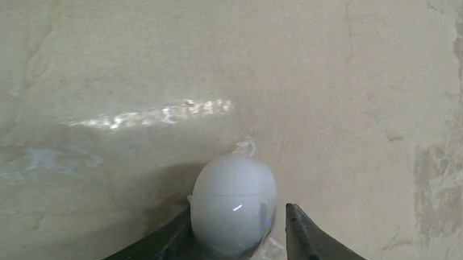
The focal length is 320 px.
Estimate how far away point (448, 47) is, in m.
0.27
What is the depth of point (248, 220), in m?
0.12
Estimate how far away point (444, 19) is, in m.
0.27
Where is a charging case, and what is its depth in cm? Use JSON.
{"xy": [234, 212], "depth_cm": 12.0}
